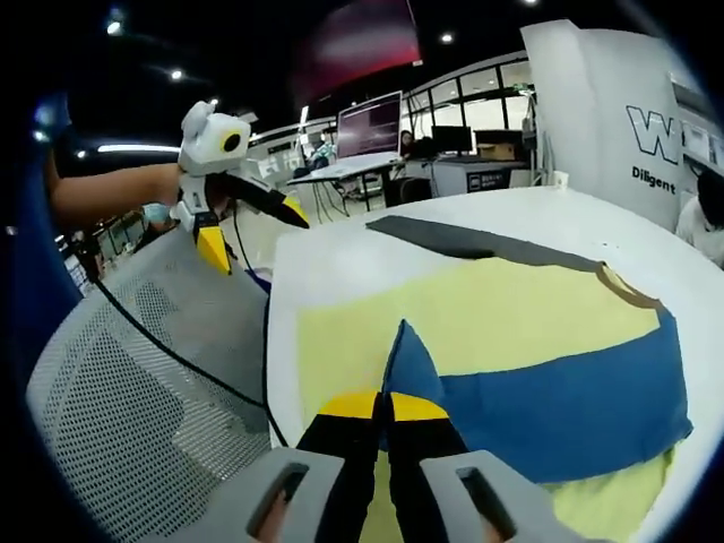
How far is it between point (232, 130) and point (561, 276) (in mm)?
434

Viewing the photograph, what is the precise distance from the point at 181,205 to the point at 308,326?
0.19 metres

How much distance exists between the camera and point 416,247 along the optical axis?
38.9 cm

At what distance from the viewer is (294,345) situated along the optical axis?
228mm

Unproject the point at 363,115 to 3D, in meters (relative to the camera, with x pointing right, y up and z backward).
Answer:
(-0.035, 0.623, -0.732)

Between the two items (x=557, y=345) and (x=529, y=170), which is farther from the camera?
(x=529, y=170)

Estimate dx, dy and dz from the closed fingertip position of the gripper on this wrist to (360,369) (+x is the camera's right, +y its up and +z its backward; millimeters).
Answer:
(-22, -17, -64)

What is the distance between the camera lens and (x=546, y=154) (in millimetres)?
1677

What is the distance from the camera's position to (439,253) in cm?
35.5

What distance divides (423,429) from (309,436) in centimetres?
3.9

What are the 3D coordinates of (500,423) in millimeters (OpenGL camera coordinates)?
(86, -94, -124)

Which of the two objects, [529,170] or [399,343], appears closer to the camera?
[399,343]

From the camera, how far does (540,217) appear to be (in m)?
0.45

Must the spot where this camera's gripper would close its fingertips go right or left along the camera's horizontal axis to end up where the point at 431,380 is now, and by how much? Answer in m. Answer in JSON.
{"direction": "right", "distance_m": 0.029}

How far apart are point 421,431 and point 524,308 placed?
20.6 centimetres

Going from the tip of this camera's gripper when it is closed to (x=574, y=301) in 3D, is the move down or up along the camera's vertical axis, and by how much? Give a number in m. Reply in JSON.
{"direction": "up", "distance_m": 0.034}

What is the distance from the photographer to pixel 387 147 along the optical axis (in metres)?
0.69

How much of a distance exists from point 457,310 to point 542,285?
0.12m

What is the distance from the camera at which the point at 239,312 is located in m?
0.25

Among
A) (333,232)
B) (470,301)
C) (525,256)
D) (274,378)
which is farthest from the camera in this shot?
(333,232)

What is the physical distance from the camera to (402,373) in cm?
13.2

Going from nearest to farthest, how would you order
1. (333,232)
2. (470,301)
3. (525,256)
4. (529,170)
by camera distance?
1. (470,301)
2. (525,256)
3. (333,232)
4. (529,170)

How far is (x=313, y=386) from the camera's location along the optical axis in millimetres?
182

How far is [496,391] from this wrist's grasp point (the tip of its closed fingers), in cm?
8.5

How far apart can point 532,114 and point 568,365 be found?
2.75 meters

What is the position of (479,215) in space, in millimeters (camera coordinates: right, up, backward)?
(241, 155, -493)

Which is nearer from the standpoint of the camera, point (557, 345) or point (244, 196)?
point (557, 345)
